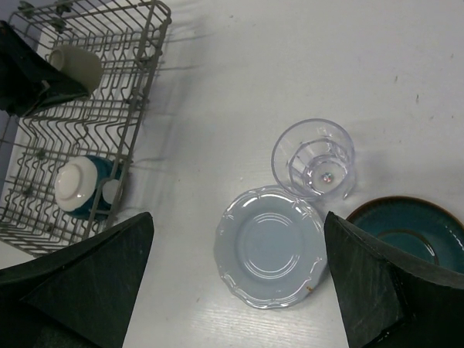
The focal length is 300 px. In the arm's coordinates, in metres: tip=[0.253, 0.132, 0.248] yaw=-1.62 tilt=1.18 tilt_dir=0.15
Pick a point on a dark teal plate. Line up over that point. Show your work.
Dark teal plate: at (420, 232)
Where the gripper would land: (333, 247)
Gap right in the image ≈ 0.092 m
Gap up in the image ≈ 0.014 m
Image right, in the arm's axes = (cos(yaw), sin(yaw)) = (cos(-1.62), sin(-1.62)) = (-0.049, -0.999)
Image up, in the arm's axes = (-sin(yaw), cos(yaw)) = (0.999, -0.049)
Move = gap right × image right + gap up × image up = 0.092 × (-0.049, -0.999) + 0.014 × (0.999, -0.049) = (0.009, -0.093) m
New position = tip + move = (0.253, 0.132) + (0.009, -0.093) = (0.262, 0.039) m
Distance to move = √(0.009² + (-0.093)²) = 0.093 m
Lined up to begin with (within 0.02 m)? 0.093 ≥ 0.02, so no
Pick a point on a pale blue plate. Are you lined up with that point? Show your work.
Pale blue plate: at (271, 247)
Where the gripper would land: (333, 247)
Gap right in the image ≈ -0.077 m
Gap up in the image ≈ 0.002 m
Image right, in the arm's axes = (cos(yaw), sin(yaw)) = (cos(-1.62), sin(-1.62)) = (-0.049, -0.999)
Image up, in the arm's axes = (-sin(yaw), cos(yaw)) = (0.999, -0.049)
Move = gap right × image right + gap up × image up = -0.077 × (-0.049, -0.999) + 0.002 × (0.999, -0.049) = (0.006, 0.077) m
New position = tip + move = (0.253, 0.132) + (0.006, 0.077) = (0.259, 0.209) m
Distance to move = √(0.006² + 0.077²) = 0.077 m
Lined up (within 0.02 m)? 0.077 ≥ 0.02, so no
